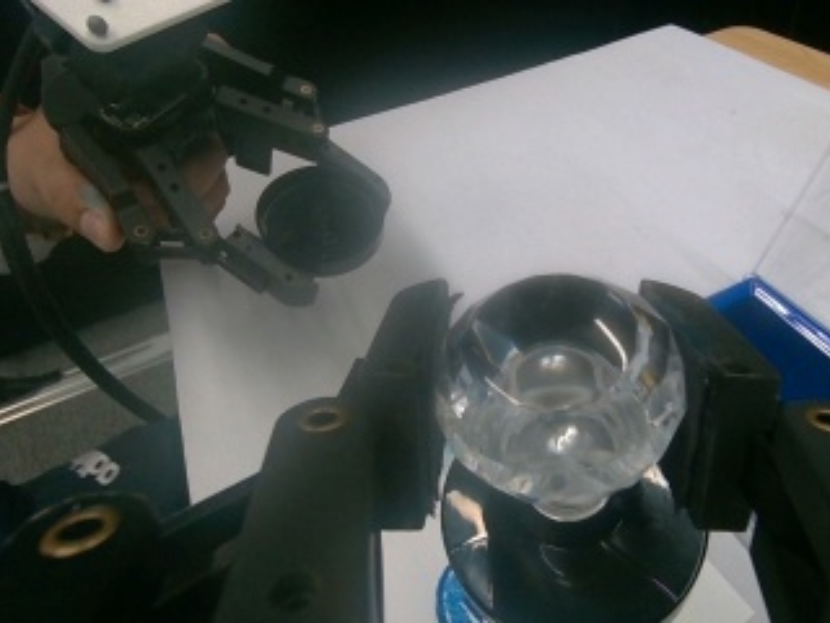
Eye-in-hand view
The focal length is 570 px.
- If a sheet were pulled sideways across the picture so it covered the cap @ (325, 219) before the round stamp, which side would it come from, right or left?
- Left
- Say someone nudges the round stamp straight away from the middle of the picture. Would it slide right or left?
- Right
